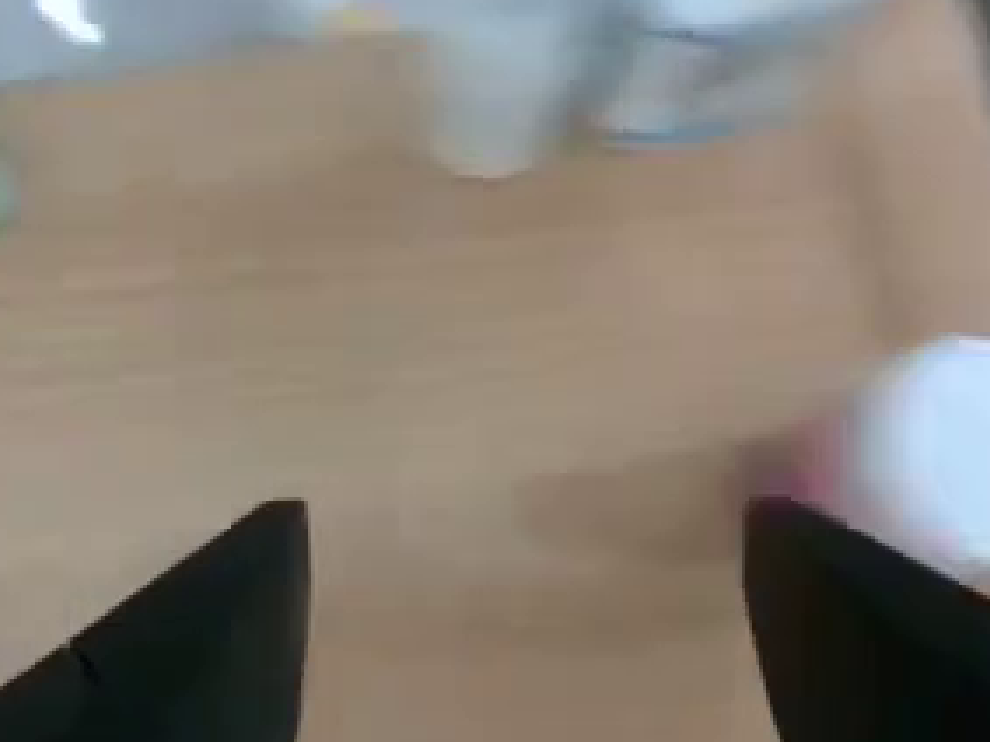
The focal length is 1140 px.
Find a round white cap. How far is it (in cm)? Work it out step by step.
Pixel: (981, 432)
Opposite edges: (983, 341), (983, 565)
Size in pixels = 565 - 341 = 224 px
Physical size ≈ 3.5 cm
Distance = focal length × physical size / size in pixels = 1140 × 3.5 / 224 = 17.8 cm
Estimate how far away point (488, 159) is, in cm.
26.7
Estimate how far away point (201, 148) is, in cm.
27.0
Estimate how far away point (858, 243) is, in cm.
27.4
